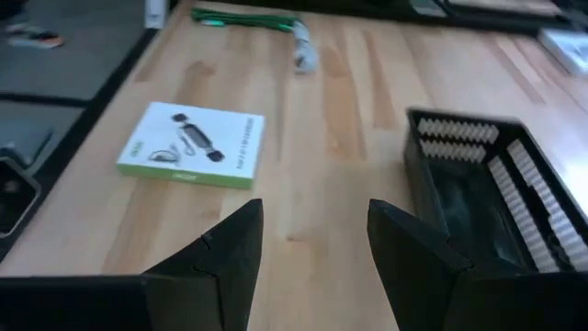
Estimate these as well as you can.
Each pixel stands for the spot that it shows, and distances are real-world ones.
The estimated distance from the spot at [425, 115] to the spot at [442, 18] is 13.3in.
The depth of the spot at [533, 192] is 9.7in.
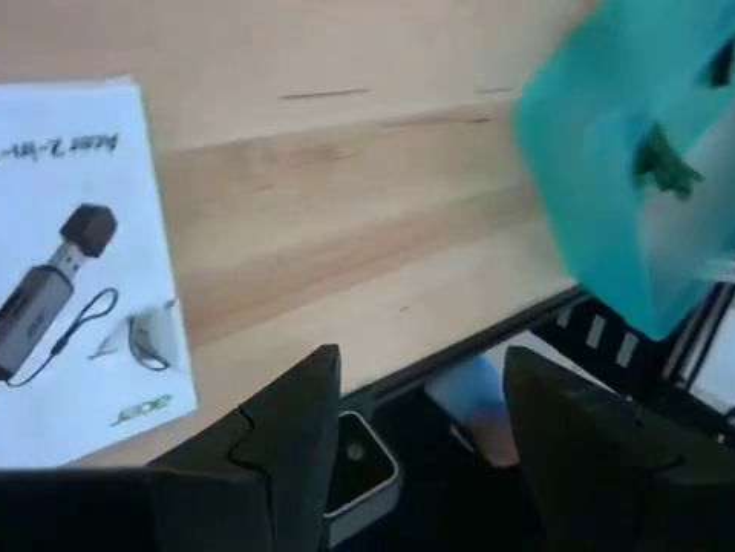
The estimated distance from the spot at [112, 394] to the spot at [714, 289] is 21.2in.
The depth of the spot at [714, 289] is 19.1in.
